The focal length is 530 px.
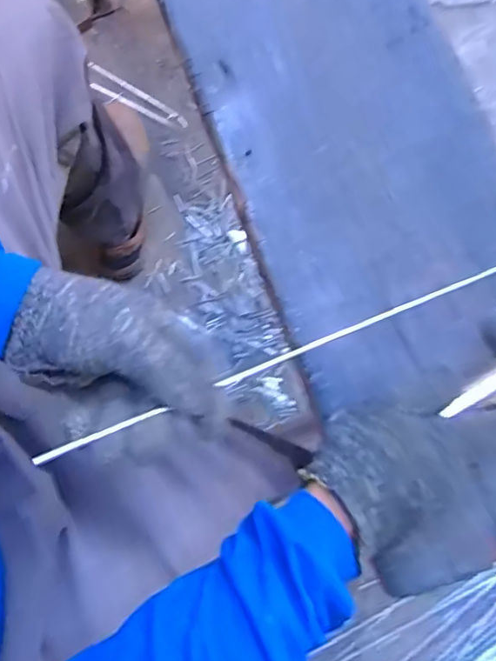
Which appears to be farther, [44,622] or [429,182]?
[429,182]

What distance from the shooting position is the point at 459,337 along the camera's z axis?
1.635ft

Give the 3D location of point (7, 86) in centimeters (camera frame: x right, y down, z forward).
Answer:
(-19.4, -19.7, 36.4)

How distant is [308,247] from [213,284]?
1.312 ft

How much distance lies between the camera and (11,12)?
1.142 feet

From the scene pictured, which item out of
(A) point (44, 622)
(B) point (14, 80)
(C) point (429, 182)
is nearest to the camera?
(B) point (14, 80)

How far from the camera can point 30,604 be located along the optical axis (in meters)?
0.42

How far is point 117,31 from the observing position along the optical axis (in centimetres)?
81.1

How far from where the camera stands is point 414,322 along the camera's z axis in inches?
19.64

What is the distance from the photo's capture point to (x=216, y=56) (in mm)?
442

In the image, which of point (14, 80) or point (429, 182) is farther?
point (429, 182)

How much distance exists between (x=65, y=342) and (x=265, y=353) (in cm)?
58.5

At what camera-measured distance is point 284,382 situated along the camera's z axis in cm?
88.8

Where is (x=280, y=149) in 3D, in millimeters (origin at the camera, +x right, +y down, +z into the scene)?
(29, -170, 466)

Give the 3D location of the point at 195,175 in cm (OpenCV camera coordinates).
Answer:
(-9.0, -26.9, 84.7)

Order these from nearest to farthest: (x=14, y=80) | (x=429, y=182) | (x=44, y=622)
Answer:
(x=14, y=80) → (x=44, y=622) → (x=429, y=182)

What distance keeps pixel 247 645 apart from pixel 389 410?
0.17 meters

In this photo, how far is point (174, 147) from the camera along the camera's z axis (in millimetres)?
836

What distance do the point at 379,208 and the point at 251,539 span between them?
29.0 centimetres

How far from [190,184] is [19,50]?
49.5 centimetres

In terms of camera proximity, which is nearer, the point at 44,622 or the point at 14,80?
the point at 14,80

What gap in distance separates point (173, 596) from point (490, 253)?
367mm

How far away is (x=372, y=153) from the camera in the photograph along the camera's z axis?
1.593ft
